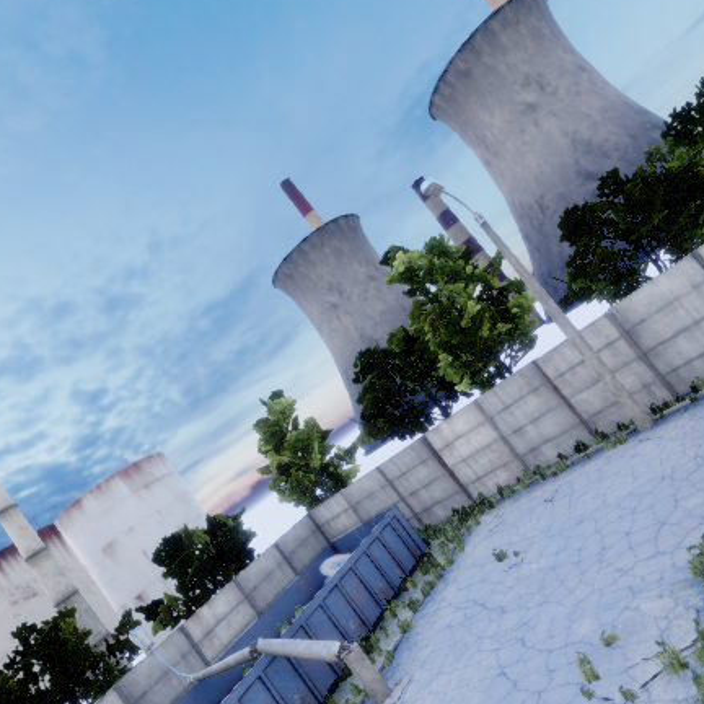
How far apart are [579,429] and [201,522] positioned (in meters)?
47.0

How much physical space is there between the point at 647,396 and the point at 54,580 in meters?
47.9

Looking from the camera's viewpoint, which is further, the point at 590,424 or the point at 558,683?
the point at 590,424

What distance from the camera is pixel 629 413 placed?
1676 cm

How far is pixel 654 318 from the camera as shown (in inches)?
672

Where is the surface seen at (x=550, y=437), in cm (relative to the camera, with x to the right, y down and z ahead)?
(750, 331, 1962)

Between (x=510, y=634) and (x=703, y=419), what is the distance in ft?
27.7

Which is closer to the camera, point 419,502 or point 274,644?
point 274,644

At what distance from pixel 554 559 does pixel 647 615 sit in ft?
13.9

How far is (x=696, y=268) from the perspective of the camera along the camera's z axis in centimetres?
1622

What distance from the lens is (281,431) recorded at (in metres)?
29.1

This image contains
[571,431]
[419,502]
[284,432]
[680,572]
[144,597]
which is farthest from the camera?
[144,597]

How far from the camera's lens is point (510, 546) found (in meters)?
15.4

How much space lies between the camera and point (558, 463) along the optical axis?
18.4 m

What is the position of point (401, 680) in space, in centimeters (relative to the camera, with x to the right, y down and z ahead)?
(123, 816, 1230)

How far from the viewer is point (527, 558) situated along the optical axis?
14.0 metres

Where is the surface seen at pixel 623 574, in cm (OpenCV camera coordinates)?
(554, 457, 1036)

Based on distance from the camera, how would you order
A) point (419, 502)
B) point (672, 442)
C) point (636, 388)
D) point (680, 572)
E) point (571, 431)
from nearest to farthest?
point (680, 572) < point (672, 442) < point (636, 388) < point (571, 431) < point (419, 502)

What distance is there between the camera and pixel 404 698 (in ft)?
37.8

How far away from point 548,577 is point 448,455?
9.73 metres

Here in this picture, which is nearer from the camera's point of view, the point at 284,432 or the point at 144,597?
the point at 284,432

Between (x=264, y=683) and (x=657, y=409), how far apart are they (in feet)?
47.9

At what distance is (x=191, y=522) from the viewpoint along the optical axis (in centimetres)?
5451
